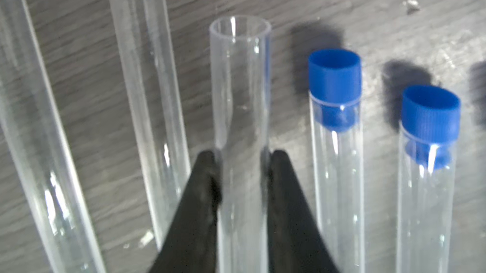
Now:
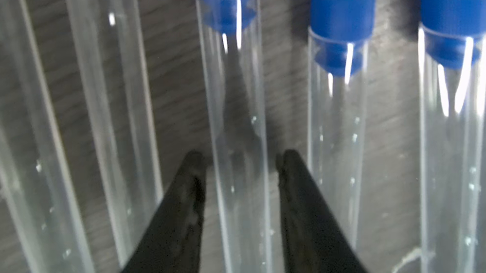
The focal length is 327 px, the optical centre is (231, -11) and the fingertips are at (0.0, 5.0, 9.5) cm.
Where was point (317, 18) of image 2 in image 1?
[408, 118]
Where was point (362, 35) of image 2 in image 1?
[448, 139]
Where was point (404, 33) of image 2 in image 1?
[484, 126]
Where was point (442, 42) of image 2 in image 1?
out of view
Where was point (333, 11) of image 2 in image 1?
[422, 117]
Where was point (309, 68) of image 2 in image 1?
[400, 154]
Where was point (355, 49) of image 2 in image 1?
[442, 149]
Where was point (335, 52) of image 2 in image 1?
[424, 149]
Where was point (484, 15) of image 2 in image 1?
out of view
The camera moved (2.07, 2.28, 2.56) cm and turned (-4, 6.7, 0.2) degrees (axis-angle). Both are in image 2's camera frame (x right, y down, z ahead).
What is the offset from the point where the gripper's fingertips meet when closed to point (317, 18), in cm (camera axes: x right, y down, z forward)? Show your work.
In image 1: (408, 118)
Lens distortion: small, but non-square pixels can throw off triangulation
Depth ~ 8.3 cm
Right of the camera = (x - centre x) * depth / focal length = (317 - 231) * 8.3 / 327 = 2.2 cm
Down from the camera = (y - centre y) * depth / focal length = (18 - (-11)) * 8.3 / 327 = 0.7 cm
From the fingertips = (right, down, depth) - fingertips = (2.2, 0.7, 8.3) - (0.0, 5.0, 9.5) = (2.2, -4.3, -1.2) cm
Is that point where the fingertips would close? no
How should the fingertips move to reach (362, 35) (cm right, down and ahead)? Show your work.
In image 1: (448, 139)
Lens distortion: small, but non-square pixels can throw off triangulation
Depth ~ 8.1 cm
Right of the camera = (x - centre x) * depth / focal length = (362 - 231) * 8.1 / 327 = 3.2 cm
Down from the camera = (y - centre y) * depth / focal length = (35 - (-11)) * 8.1 / 327 = 1.1 cm
From the fingertips = (right, down, depth) - fingertips = (3.2, 1.1, 8.1) - (0.0, 5.0, 9.5) = (3.2, -3.9, -1.4) cm
Is that point where the fingertips would close? no
